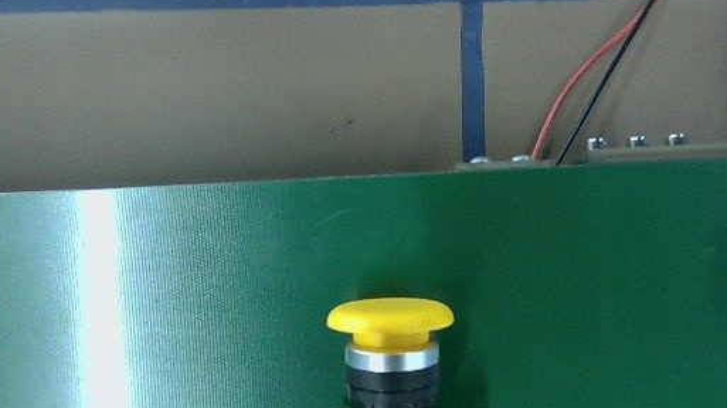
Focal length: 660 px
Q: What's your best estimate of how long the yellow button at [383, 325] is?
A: 4.1 centimetres
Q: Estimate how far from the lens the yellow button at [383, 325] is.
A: 21.2 centimetres
